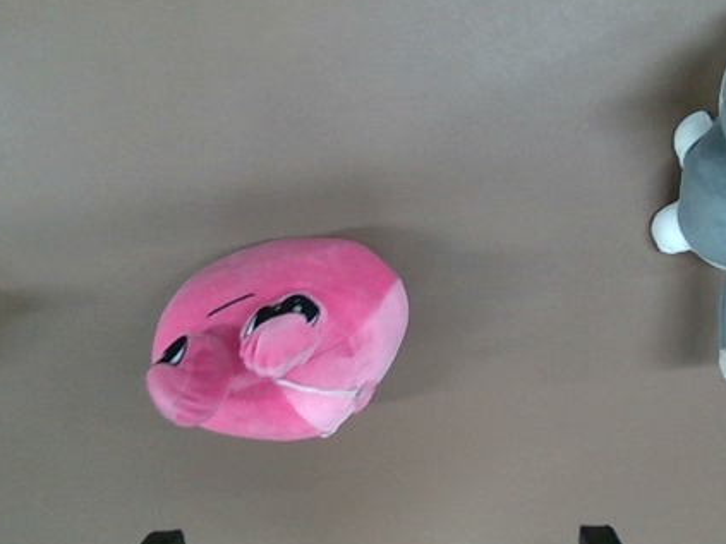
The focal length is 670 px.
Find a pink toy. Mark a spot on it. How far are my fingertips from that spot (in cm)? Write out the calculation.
Where the fingertips would meet: pixel (384, 539), depth ≈ 16.4 cm
Pink toy: pixel (277, 342), depth ≈ 36.8 cm
Ahead = object depth - fingertip depth = 36.8 - 16.4 = 20.4 cm
Right of the fingertips ≈ -7.3 cm
Down from the fingertips ≈ -3.5 cm
Total distance = sqrt(ahead^2 + right^2 + down^2) = sqrt(20.4^2 + (-7.3)^2 + (-3.5)^2) = 21.9 cm
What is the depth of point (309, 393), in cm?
43.0
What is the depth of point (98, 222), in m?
0.539
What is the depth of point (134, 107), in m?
0.514
